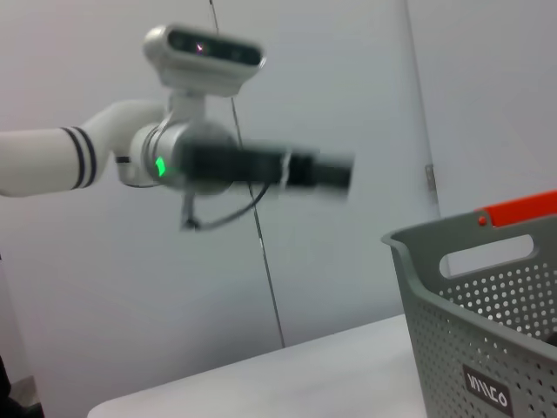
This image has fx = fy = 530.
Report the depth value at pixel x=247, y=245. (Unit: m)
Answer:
0.869 m
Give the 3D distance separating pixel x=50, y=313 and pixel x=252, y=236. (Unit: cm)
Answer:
34.5 cm
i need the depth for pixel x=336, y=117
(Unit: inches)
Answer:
33.8 in
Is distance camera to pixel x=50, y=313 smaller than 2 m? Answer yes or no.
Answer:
yes
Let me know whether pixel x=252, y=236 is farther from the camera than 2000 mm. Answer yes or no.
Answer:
no
